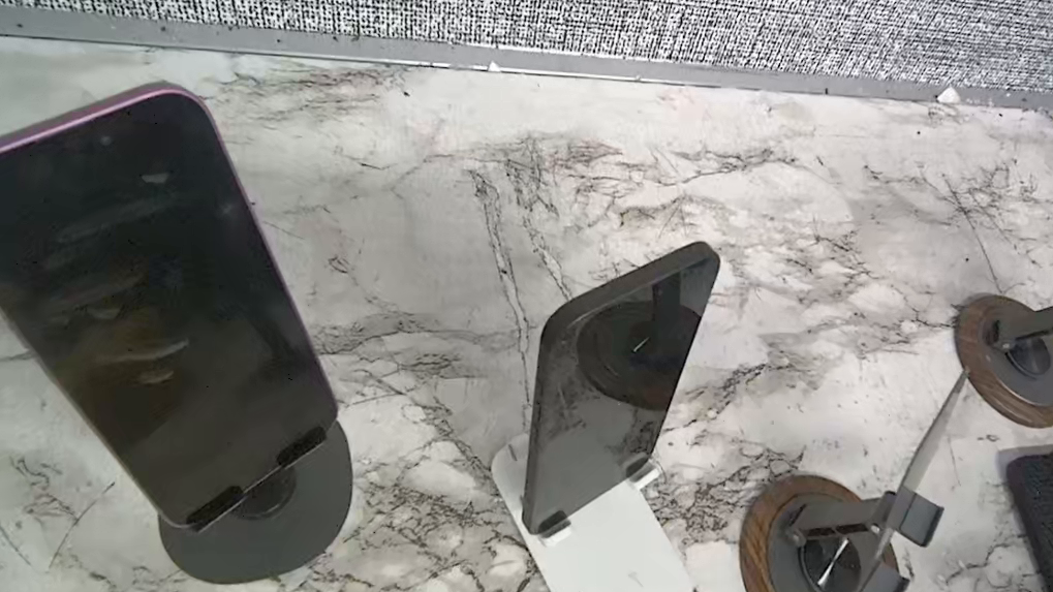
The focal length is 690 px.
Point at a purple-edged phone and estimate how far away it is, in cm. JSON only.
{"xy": [132, 294], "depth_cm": 21.4}
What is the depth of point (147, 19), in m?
0.461
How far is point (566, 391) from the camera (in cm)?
23.8
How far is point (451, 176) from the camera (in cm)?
44.1
